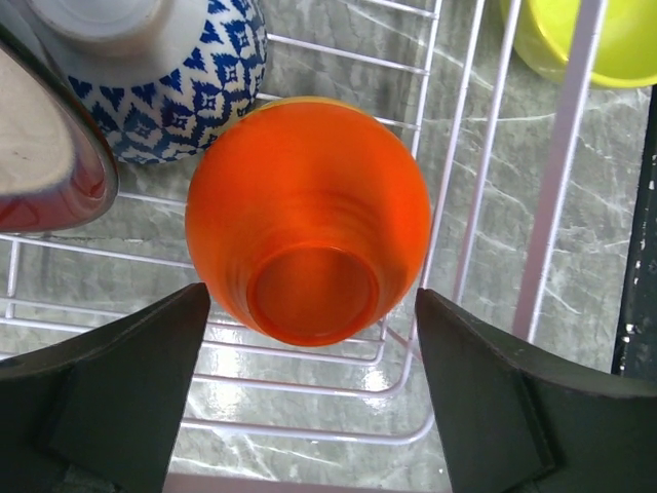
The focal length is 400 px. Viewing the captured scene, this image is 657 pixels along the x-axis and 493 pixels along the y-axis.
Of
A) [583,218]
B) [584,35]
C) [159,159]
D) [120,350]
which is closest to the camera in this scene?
[120,350]

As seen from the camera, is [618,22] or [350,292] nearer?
[350,292]

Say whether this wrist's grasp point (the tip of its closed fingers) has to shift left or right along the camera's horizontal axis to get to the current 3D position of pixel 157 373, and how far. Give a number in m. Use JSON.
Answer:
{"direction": "left", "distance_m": 0.040}

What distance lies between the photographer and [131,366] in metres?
0.094

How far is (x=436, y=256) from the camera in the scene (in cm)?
24.7

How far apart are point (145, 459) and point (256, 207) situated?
0.083 meters

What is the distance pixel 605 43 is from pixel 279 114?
18.4 cm

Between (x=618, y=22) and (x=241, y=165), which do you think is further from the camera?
(x=618, y=22)

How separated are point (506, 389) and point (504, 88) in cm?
21.5

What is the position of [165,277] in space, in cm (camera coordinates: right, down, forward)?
(-9.2, 1.6, 22.9)

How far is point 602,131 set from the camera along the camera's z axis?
0.820ft

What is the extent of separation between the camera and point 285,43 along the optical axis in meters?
0.220

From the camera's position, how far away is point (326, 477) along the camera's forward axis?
25.8cm

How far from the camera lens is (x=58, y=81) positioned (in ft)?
0.303

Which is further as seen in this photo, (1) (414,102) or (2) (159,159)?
(1) (414,102)

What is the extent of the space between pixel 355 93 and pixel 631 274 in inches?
8.59

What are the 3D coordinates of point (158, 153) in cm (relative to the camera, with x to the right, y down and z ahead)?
(-7.8, -4.4, 18.5)

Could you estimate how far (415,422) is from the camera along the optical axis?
261mm

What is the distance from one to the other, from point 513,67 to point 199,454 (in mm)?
302

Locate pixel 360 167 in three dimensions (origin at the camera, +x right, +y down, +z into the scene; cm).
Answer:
(1.3, -3.0, 15.0)

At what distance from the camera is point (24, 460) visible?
0.065m

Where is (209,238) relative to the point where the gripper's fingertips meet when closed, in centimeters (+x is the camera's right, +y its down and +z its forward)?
(-4.0, -2.2, 0.7)

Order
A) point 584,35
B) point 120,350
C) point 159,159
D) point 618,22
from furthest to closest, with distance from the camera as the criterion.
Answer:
point 618,22 > point 159,159 > point 584,35 > point 120,350

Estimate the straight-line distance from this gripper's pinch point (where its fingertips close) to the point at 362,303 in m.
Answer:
0.020

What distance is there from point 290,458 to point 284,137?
0.203 meters

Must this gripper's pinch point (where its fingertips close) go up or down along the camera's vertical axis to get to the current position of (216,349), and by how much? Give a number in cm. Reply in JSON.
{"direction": "down", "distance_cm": 4.2}

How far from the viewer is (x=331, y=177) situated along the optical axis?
0.145 meters
